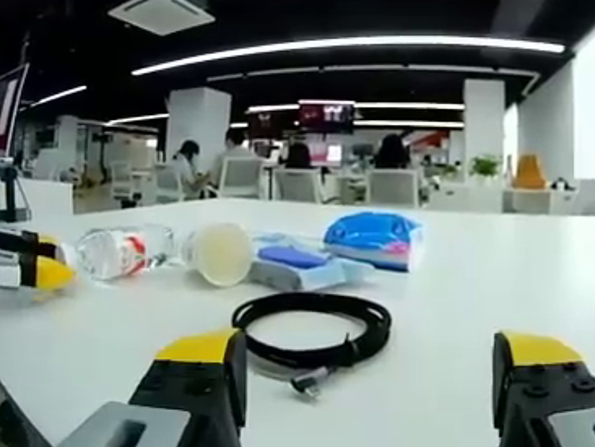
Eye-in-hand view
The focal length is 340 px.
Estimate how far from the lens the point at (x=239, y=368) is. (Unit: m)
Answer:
Around 0.104 meters.
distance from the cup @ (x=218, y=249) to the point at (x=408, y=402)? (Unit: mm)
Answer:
Around 280 millimeters.
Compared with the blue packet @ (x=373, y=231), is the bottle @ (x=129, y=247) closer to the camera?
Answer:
Yes.
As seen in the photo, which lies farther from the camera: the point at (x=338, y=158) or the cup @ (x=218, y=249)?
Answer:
The point at (x=338, y=158).
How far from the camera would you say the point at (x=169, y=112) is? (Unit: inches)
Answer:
Around 201.7 inches.
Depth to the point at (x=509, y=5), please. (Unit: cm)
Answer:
Around 263.4 centimeters.
